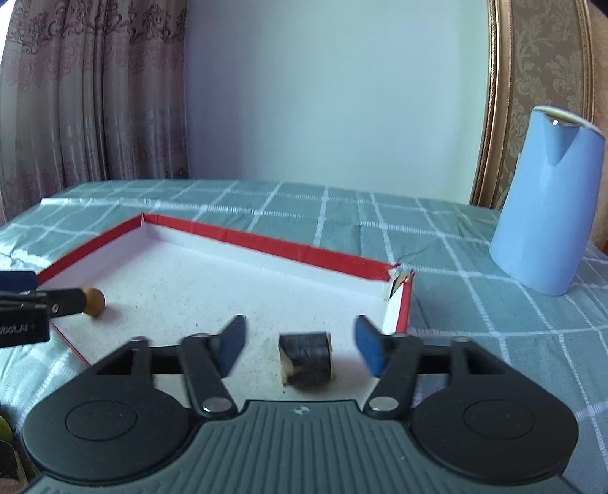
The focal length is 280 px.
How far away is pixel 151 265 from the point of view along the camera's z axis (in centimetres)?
28.1

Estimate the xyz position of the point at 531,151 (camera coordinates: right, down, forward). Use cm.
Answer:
(29.5, -13.0, 25.8)

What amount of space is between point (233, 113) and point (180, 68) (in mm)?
376

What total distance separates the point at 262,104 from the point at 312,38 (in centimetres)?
33.1

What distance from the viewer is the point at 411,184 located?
94.0 cm

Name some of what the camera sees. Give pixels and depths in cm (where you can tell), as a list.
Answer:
- blue kettle [547,205]
- desk [475,274]: 30.2 cm

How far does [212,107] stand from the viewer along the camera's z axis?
108.5cm

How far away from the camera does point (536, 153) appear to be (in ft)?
0.81

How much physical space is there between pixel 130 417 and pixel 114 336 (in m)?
0.19

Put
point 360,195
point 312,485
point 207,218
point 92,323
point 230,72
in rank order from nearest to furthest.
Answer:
point 312,485 → point 92,323 → point 207,218 → point 360,195 → point 230,72

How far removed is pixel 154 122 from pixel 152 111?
54 millimetres

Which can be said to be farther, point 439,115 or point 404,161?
point 404,161

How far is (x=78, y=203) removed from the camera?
1.477ft

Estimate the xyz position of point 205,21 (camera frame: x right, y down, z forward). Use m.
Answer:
(-0.420, -1.021, 0.885)

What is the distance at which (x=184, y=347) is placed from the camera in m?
0.08

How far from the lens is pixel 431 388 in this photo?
0.15 meters

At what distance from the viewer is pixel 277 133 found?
41.12 inches

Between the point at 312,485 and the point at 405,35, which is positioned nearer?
the point at 312,485
